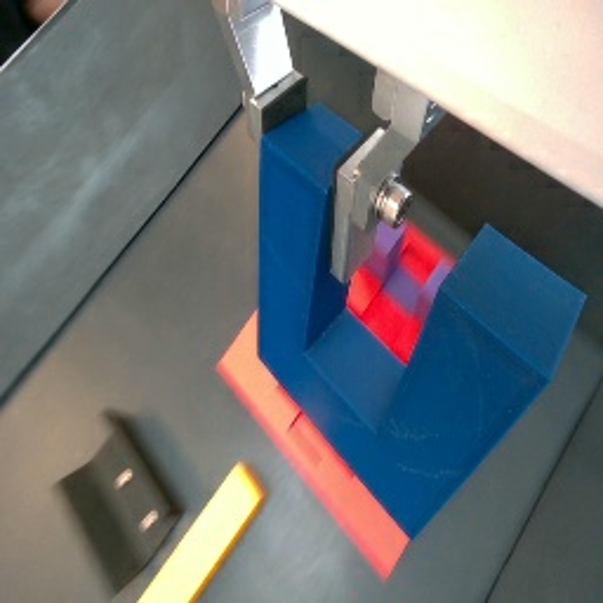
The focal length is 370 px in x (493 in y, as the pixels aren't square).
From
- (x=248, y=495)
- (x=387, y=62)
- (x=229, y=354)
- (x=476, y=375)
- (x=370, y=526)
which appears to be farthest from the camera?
(x=229, y=354)

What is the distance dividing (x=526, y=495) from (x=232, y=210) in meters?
0.44

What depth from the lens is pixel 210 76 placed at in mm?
541

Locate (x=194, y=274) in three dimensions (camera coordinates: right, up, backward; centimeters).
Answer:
(-13.8, 2.8, -50.4)

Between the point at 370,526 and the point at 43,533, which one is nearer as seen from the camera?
the point at 370,526

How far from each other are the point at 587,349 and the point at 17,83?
0.72 m

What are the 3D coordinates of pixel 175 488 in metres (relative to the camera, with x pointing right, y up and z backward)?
(-0.141, -0.166, -0.431)

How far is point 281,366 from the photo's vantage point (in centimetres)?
17.8

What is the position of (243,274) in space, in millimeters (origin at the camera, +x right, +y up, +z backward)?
(-68, 27, -493)

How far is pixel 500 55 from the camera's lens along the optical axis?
0.197 ft

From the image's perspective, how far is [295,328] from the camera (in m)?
0.16

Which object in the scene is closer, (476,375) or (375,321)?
(476,375)

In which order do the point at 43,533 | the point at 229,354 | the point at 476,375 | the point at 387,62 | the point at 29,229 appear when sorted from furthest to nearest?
the point at 29,229
the point at 43,533
the point at 229,354
the point at 476,375
the point at 387,62

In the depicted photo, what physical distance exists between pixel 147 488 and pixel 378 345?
12.68 inches

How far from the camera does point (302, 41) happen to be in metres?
0.51

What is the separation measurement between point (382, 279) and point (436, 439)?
28.6 cm

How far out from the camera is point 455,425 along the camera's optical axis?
4.42 inches

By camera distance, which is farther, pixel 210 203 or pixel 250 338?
pixel 210 203

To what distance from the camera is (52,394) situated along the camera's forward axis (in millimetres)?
487

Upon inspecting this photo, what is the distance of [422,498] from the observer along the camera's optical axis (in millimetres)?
139

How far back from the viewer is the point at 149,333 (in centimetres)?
49.1

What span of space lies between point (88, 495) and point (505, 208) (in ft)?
1.77

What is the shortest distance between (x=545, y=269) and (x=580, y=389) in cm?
38.6
